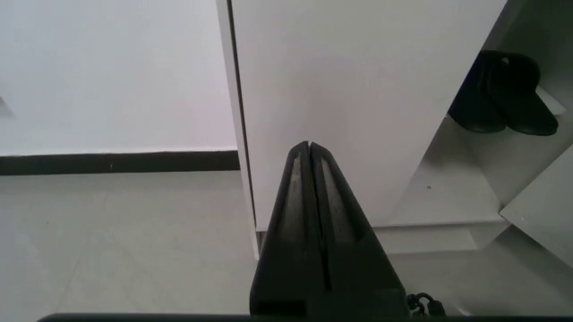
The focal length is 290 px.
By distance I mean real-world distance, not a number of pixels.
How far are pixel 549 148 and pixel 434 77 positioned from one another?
354 mm

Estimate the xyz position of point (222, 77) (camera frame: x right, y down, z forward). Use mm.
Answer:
(-140, -194, 656)

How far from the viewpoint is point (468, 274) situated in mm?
705

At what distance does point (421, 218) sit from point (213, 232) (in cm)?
49.7

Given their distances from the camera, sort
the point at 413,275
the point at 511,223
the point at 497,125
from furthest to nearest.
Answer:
the point at 413,275 > the point at 511,223 > the point at 497,125

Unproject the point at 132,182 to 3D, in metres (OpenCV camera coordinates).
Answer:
(-0.445, 0.053, 0.852)

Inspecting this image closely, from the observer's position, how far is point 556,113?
1.622 feet

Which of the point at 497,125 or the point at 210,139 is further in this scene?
the point at 210,139

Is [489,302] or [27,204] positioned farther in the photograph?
[27,204]

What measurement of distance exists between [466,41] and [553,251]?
49.6 cm

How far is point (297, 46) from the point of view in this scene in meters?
0.30

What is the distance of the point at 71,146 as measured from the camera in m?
0.80

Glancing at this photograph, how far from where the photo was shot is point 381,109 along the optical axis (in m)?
0.37

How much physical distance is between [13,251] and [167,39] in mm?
646

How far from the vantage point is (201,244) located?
0.74 meters

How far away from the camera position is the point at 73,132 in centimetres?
76.6

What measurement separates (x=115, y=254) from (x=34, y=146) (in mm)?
389

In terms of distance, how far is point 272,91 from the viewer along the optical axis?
1.116 ft

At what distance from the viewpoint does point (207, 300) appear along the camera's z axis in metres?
0.66

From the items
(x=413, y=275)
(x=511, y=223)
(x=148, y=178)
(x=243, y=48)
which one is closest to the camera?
(x=243, y=48)

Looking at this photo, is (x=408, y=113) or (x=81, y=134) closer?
(x=408, y=113)

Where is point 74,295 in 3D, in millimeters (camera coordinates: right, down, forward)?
(-472, 297, 654)

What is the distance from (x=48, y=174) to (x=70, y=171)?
0.07m
